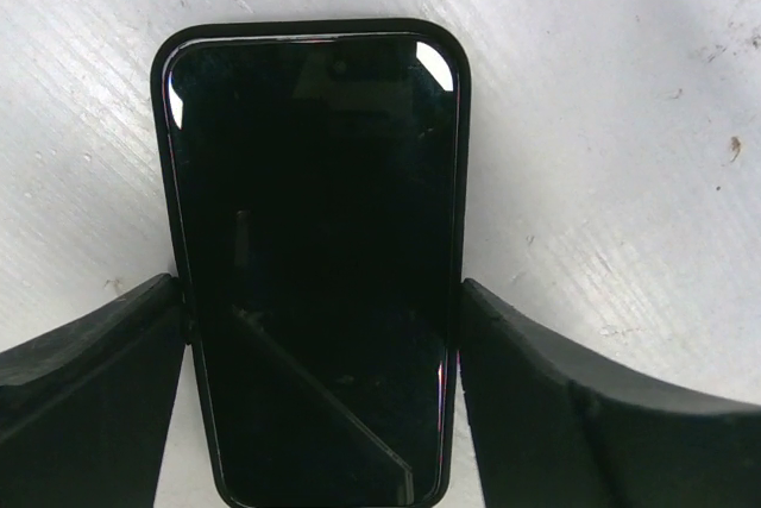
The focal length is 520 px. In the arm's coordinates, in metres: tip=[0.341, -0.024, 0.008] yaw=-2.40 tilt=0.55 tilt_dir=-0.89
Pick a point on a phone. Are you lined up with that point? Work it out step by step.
Phone: pixel (312, 110)
Where the gripper would land: (318, 287)
Gap right in the picture ≈ -0.002 m
Gap up in the picture ≈ 0.052 m
Picture right, in the arm's axes = (cos(yaw), sin(yaw)) = (cos(-2.40), sin(-2.40)) = (-0.737, -0.675)
Picture up, in the arm's axes = (-sin(yaw), cos(yaw)) = (0.675, -0.737)
Move = gap right × picture right + gap up × picture up = -0.002 × (-0.737, -0.675) + 0.052 × (0.675, -0.737) = (0.037, -0.037) m
New position = tip + move = (0.341, -0.024) + (0.037, -0.037) = (0.378, -0.061) m
Length of the move = √(0.037² + (-0.037)²) = 0.052 m
Lined up (within 0.02 m)? 0.052 ≥ 0.02, so no
